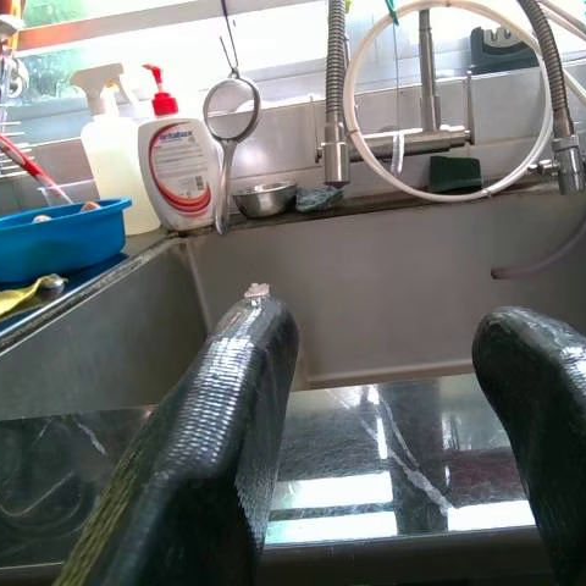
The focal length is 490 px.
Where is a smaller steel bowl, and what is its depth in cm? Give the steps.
Position in the image: (265, 200)
Opposite edges: (237, 205), (295, 195)
Apparent size = √((295 − 237)² + (205 − 195)²) = 59 px
Actual size ≈ 7.2 cm
Depth = focal length × actual size / apparent size = 490 × 7.2 / 59 = 59.8 cm
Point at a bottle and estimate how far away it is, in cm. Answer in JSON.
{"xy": [108, 137], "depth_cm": 58.9}
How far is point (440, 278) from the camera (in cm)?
61.0
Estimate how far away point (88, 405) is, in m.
0.387
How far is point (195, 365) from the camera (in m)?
0.071
